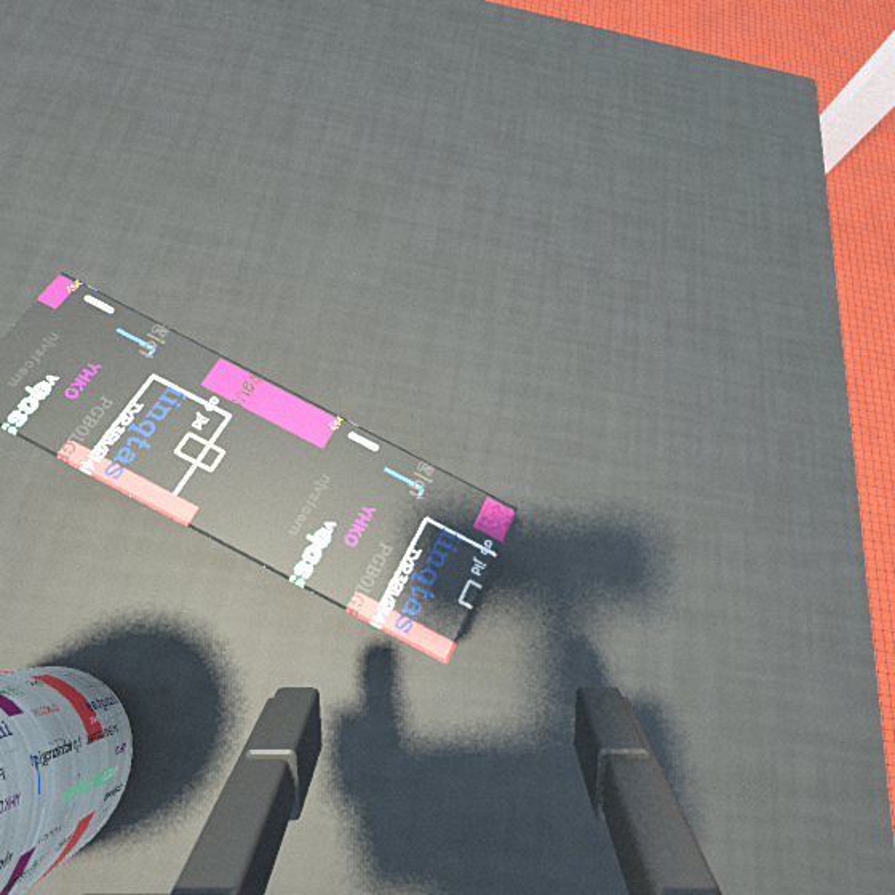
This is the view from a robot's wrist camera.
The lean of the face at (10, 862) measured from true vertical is 0 deg.
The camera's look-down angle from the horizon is 71 deg.
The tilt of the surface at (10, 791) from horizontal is 90 deg.
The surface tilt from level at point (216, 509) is 0 deg.
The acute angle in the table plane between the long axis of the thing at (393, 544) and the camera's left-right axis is 26 deg.
